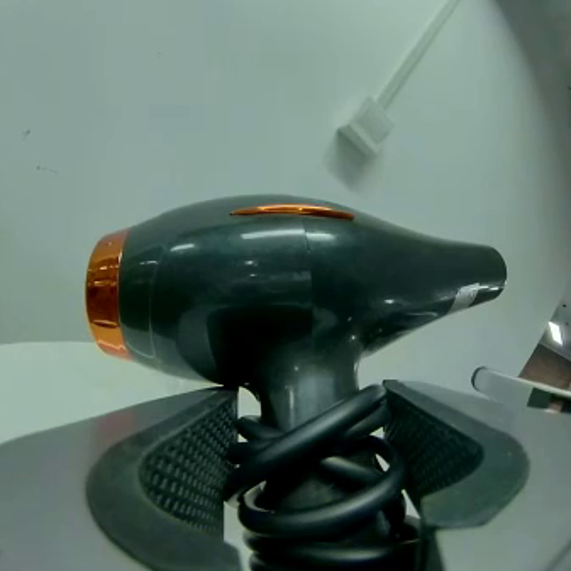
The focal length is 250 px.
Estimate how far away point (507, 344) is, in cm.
117.2
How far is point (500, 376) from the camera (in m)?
0.199
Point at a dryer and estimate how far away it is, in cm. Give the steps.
Position in the image: (277, 283)
Edge pixels: (262, 402), (315, 205)
Span in pixels = sqrt((315 - 262)**2 + (402 - 205)**2) = 204 px
True span ~ 8.7 cm
Depth = focal length * true span / span in pixels = 250 * 8.7 / 204 = 10.7 cm
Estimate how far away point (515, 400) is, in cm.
18.1
